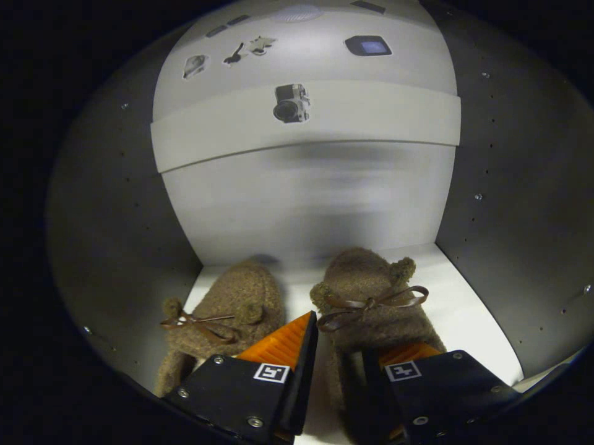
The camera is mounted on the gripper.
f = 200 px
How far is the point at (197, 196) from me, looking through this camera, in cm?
I'd estimate 20.7 centimetres.
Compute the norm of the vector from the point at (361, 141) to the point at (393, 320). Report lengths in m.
About 0.171 metres.
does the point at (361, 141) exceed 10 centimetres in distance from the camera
yes
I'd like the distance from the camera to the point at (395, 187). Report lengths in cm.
It's about 19.4 centimetres away.
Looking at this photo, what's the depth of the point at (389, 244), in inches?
Around 9.5 inches.
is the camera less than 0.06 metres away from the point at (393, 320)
no
